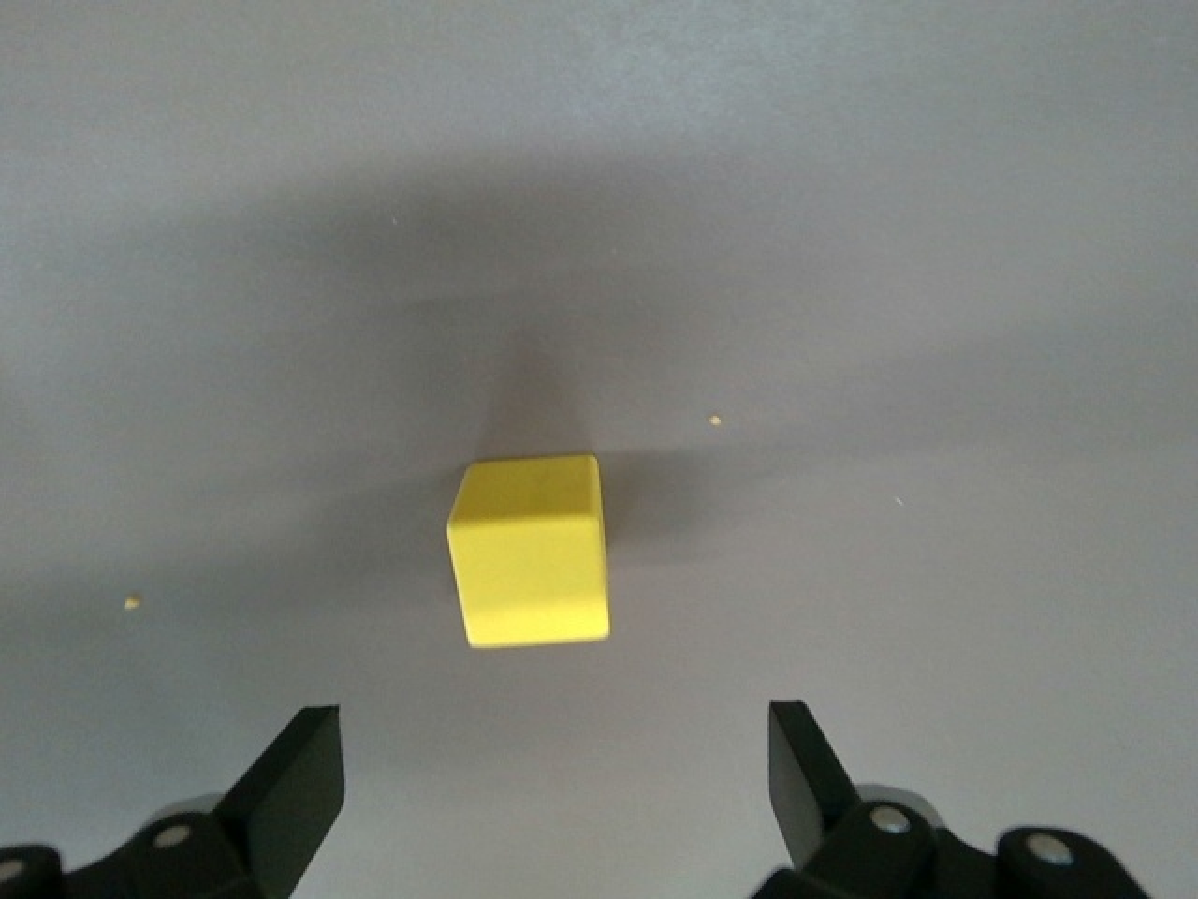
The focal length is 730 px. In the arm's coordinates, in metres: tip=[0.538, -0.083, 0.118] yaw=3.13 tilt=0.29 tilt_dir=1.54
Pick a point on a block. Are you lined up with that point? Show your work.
Block: pixel (534, 549)
Spot straight below the gripper: (569, 534)
Offset right in the picture ≈ -0.012 m
Offset up in the picture ≈ -0.006 m
Picture right, in the arm's axes = (cos(yaw), sin(yaw)) = (cos(3.13), sin(3.13)) = (-1.000, 0.012)
Picture up, in the arm's axes = (-sin(yaw), cos(yaw)) = (-0.012, -1.000)
Move = offset right * picture right + offset up * picture up = -0.012 * (-1.000, 0.012) + (-0.006) * (-0.012, -1.000) = (0.012, 0.006) m
New position = tip + move = (0.538, -0.083) + (0.012, 0.006) = (0.550, -0.077) m
Distance to move = sqrt(0.012^2 + 0.006^2) = 0.013 m
Lined up (within 0.02 m)? 0.013 < 0.02, so yes
